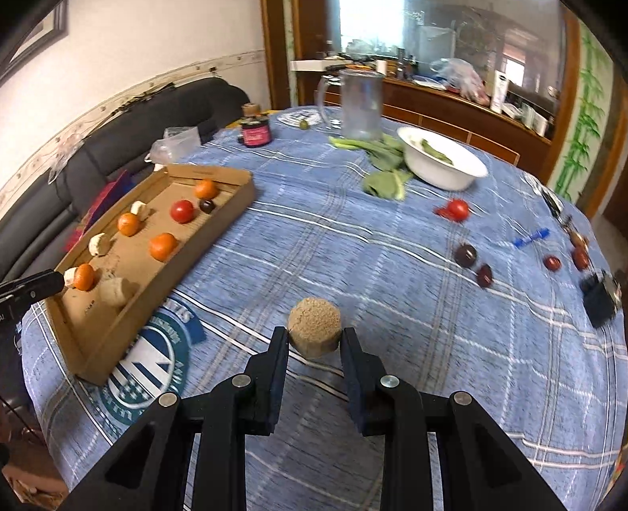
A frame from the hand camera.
**For the log: distance between the dark jar at <256, 132> and the loose tomato at <456, 209>?
(1) 29.2 inches
(2) 14.7 inches**
2

**Distance of the cardboard tray at <168, 290> from the lens?
(1) 8.4 inches
(2) 18.2 inches
(3) 86.3 inches
(4) 39.7 inches**
1

**If I'm looking through this camera, how far away is the loose tomato at <456, 209>?
(1) 5.9 inches
(2) 10.6 inches
(3) 34.6 inches
(4) 19.2 inches**
2

**Let me check the distance from the white bowl at <438, 176> to the beige chunk at <116, 292>.
(1) 16.5 inches
(2) 29.3 inches
(3) 9.3 inches**
1

